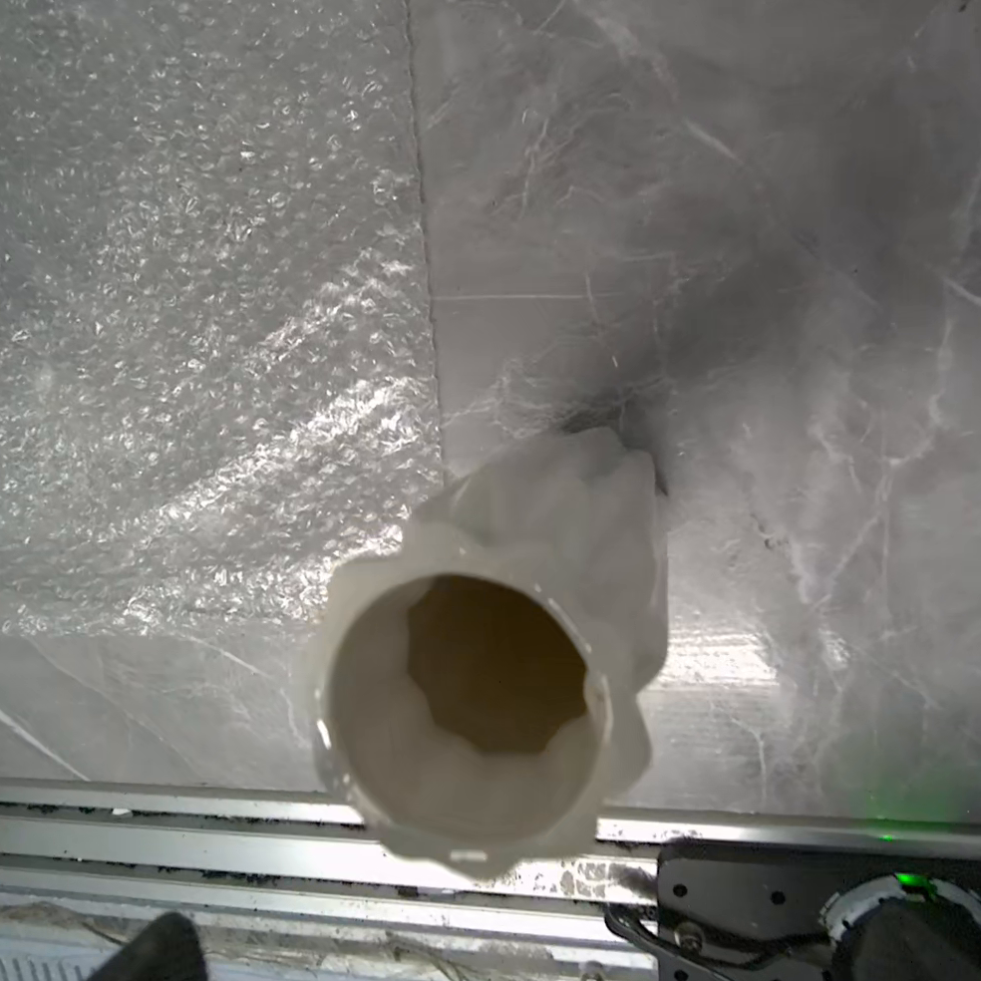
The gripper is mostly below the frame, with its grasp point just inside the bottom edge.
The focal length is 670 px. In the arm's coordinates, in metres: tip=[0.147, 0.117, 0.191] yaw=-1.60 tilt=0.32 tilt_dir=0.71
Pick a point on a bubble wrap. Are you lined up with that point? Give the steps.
Bubble wrap: pixel (108, 222)
Where the gripper would land: (613, 594)
Gap right in the image ≈ -0.216 m
Gap up in the image ≈ 0.138 m
Image right, in the arm's axes = (cos(yaw), sin(yaw)) = (cos(-1.60), sin(-1.60)) = (-0.029, -1.000)
Image up, in the arm's axes = (-sin(yaw), cos(yaw)) = (1.000, -0.029)
Move = gap right × image right + gap up × image up = -0.216 × (-0.029, -1.000) + 0.138 × (1.000, -0.029) = (0.144, 0.212) m
Target = tip + move = (0.147, 0.117) + (0.144, 0.212) = (0.291, 0.329) m
Length of the move = √(0.144² + 0.212²) = 0.256 m
Lined up (within 0.02 m)? 0.256 ≥ 0.02, so no
